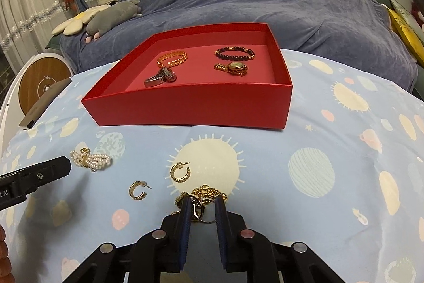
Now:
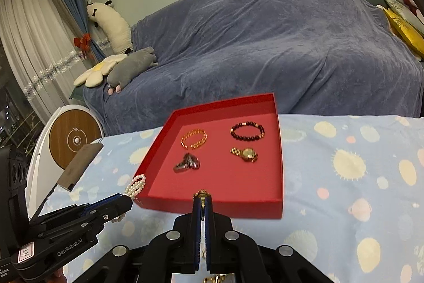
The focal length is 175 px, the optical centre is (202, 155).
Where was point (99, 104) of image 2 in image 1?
[75, 52]
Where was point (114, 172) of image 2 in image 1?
[77, 99]
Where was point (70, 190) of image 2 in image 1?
[29, 128]
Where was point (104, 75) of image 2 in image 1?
[84, 23]
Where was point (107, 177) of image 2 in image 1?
[69, 105]
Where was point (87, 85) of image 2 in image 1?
[65, 33]
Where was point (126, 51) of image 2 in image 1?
[111, 3]
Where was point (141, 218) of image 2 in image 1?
[96, 136]
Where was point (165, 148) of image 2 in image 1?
[138, 66]
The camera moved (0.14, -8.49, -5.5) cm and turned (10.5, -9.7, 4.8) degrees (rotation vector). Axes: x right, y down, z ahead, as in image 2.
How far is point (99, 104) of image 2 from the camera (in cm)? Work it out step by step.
Match in image 1: (75, 52)
Lens distortion: too large to triangulate
Depth by eye ~ 110.9 cm
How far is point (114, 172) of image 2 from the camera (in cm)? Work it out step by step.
Match in image 1: (77, 99)
Lens distortion: too large to triangulate
Depth by eye ~ 40.7 cm
